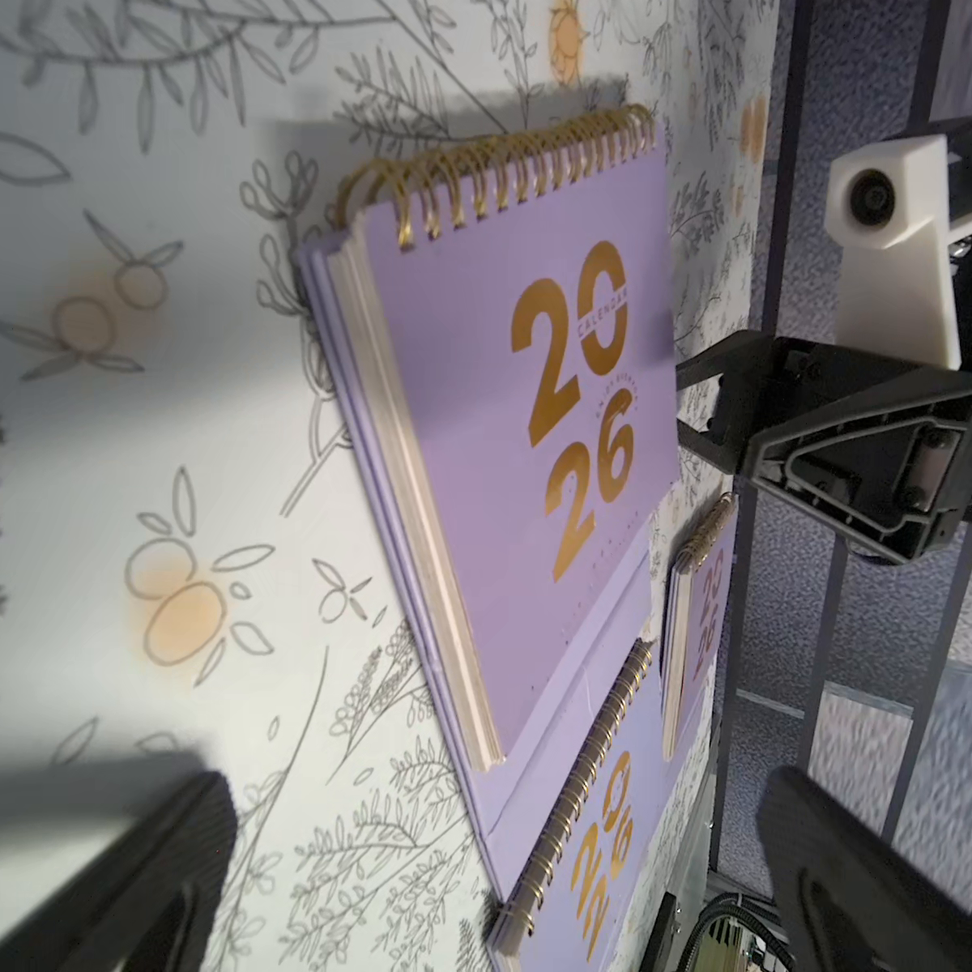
[INFO] gripper-frame offset to the back lavender calendar (inches; count right and up and forward as positive): (0.0, 2.4, 2.7)
